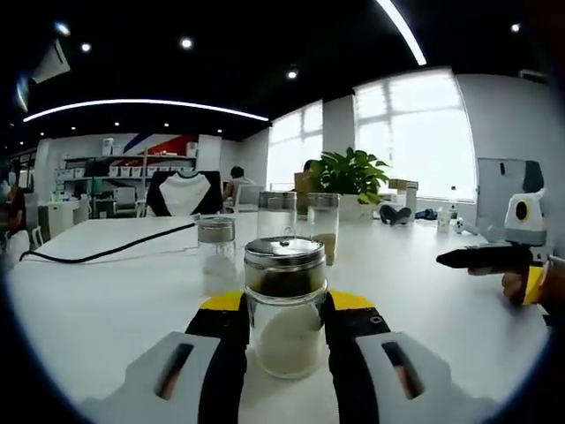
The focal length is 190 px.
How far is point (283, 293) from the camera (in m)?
0.078
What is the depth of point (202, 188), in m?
0.968
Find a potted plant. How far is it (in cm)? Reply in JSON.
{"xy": [353, 176], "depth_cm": 81.0}
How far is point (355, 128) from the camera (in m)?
2.445
